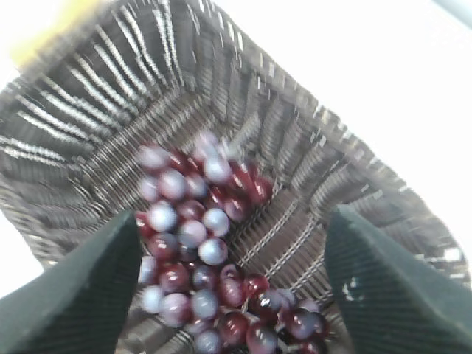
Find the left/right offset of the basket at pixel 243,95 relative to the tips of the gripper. 10 mm to the right
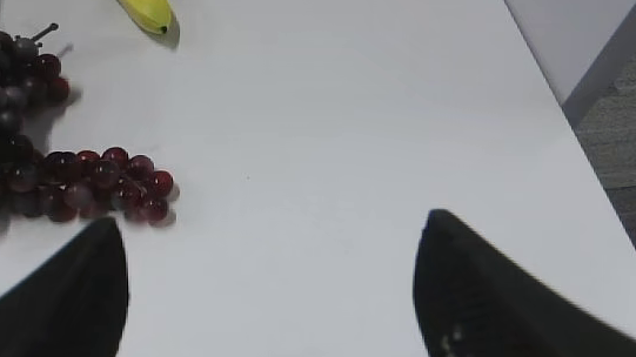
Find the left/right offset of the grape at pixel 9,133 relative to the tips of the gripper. 160 mm to the left
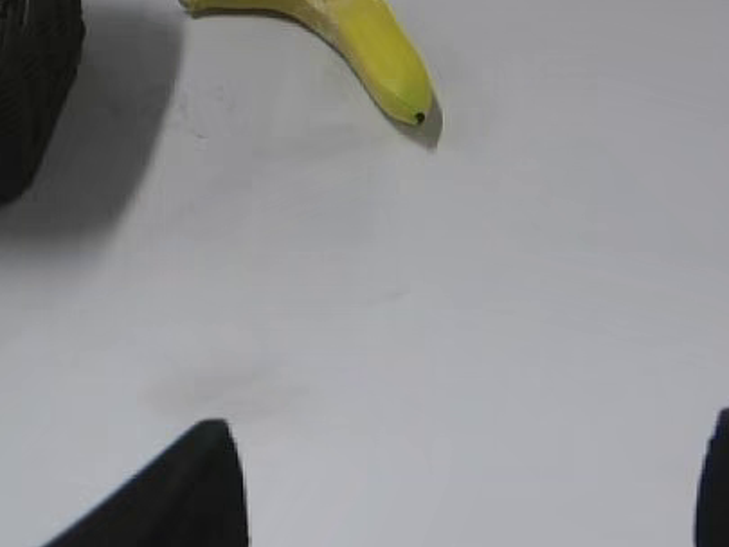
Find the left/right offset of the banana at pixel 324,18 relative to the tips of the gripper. 74 mm to the left
